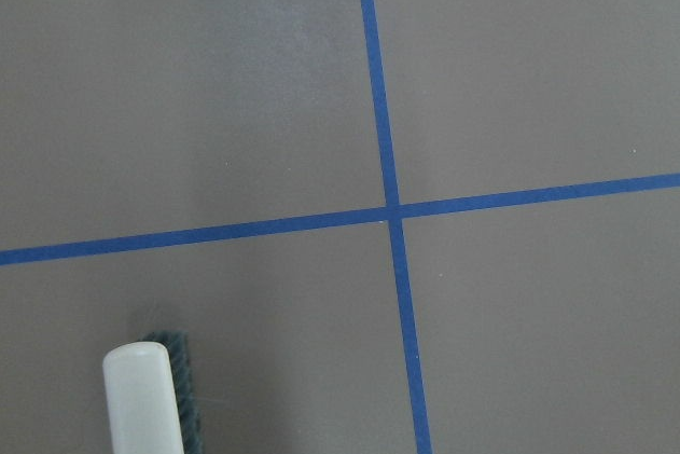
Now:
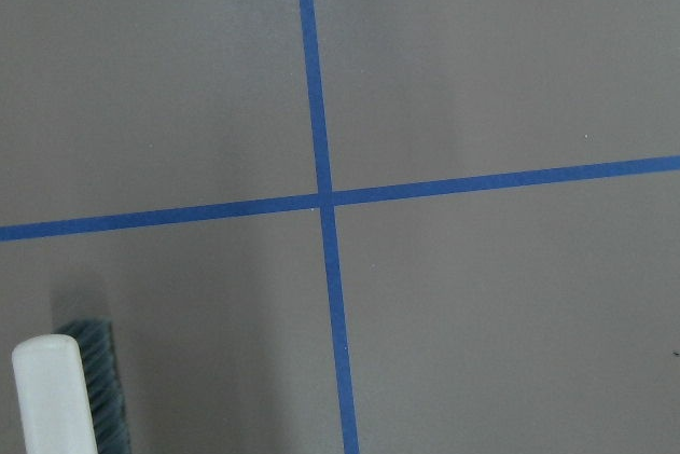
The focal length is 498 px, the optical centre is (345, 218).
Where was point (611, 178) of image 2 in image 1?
[660, 189]
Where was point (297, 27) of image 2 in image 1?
[363, 53]
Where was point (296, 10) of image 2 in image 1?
[362, 37]
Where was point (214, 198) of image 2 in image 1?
[287, 212]
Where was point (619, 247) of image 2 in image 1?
[672, 254]
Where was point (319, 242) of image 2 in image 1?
[388, 253]
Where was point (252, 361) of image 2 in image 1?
[326, 371]
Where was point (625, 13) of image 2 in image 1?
[662, 39]
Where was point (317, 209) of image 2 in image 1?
[385, 222]
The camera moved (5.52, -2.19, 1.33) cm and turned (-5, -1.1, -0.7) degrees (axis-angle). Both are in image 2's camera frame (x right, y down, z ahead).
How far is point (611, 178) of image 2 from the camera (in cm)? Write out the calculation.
In image 1: (660, 189)
Lens distortion: small
With the camera's turn undone = (660, 189) rotated by (5, 1.1, 0.7) degrees = (677, 148)
Parallax in x = 677 − 611 = 66 px
Pixels from centre = 677 − 345 = 332 px
Depth = (focal length × move right − pixels from centre × move ahead) / parallax = (498 × 5.52 − 332 × 1.33) / 66 = (2748.96 − 441.56) / 66 = 2307.4 / 66 = 35.0 cm
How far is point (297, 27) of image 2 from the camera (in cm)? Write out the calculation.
In image 1: (363, 53)
Lens distortion: small
With the camera's turn undone = (363, 53) rotated by (5, 1.1, 0.7) degrees = (376, 3)
Parallax in x = 376 − 297 = 79 px
Pixels from centre = 376 − 345 = 31 px
Depth = (focal length × move right − pixels from centre × move ahead) / parallax = (498 × 5.52 − 31 × 1.33) / 79 = (2748.96 − 41.23) / 79 = 2707.73 / 79 = 34.3 cm
